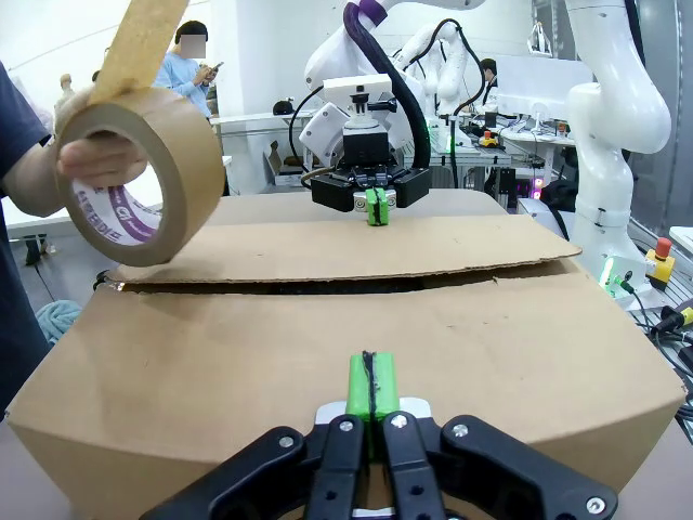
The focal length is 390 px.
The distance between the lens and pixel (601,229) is 0.593 meters.
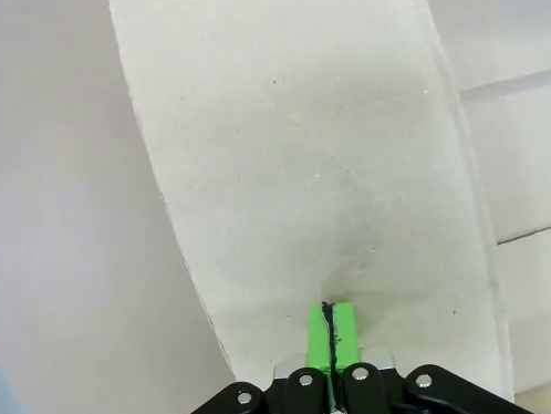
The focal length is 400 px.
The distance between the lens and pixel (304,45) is 0.145 meters.
